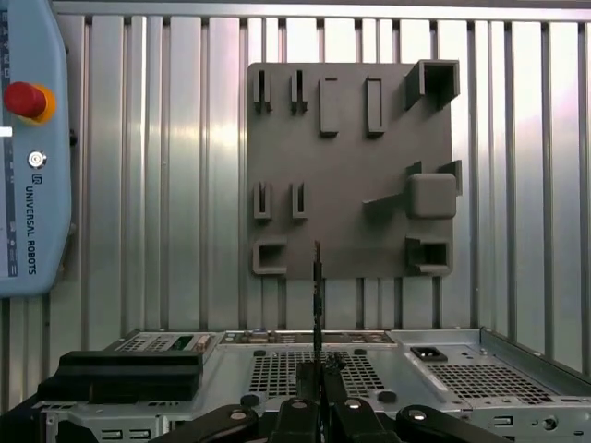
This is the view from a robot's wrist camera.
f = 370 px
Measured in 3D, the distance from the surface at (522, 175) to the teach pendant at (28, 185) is 18.8 inches.
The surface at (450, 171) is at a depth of 13.5 inches.
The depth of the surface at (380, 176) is 14.5 inches.
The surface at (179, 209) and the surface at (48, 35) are 7.6 inches apart.
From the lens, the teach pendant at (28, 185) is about 12.7 inches away.
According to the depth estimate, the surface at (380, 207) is 12.3 inches from the camera.
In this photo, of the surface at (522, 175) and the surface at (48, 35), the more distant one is the surface at (522, 175).
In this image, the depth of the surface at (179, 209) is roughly 14.5 inches.
